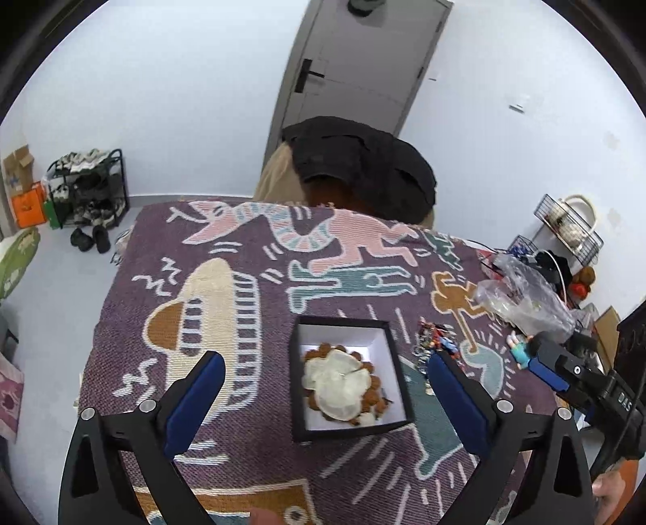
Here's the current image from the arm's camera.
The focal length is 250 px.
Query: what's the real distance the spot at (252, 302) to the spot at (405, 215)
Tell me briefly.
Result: roughly 0.514 metres
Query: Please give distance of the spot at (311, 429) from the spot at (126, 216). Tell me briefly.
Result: Approximately 1.875 metres.
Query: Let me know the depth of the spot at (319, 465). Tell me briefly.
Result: About 0.190 metres from the camera.
